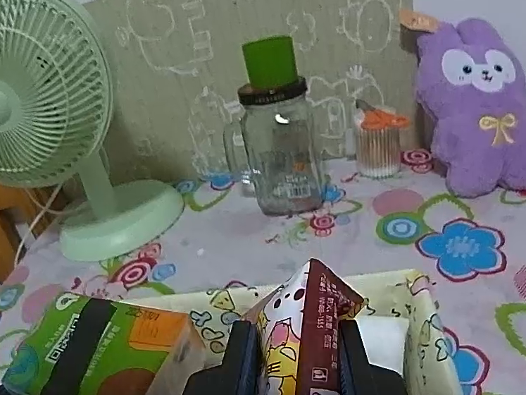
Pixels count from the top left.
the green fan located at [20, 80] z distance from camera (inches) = 12.4
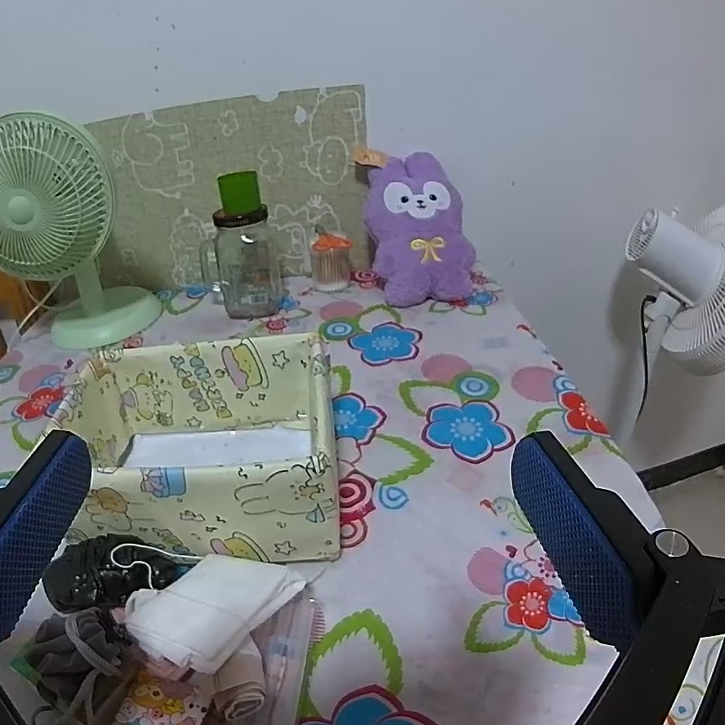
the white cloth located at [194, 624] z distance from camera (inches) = 8.4
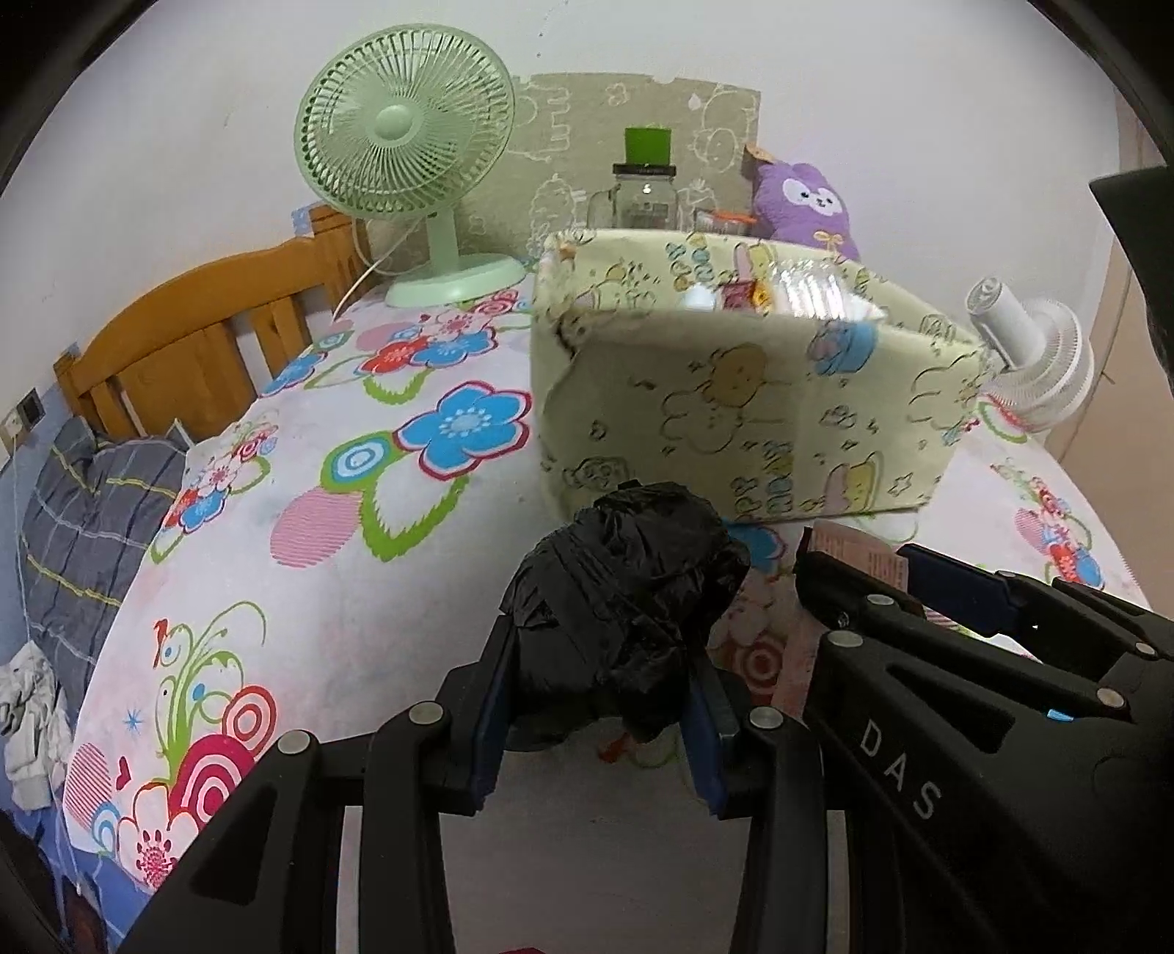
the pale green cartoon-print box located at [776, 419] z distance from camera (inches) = 5.8
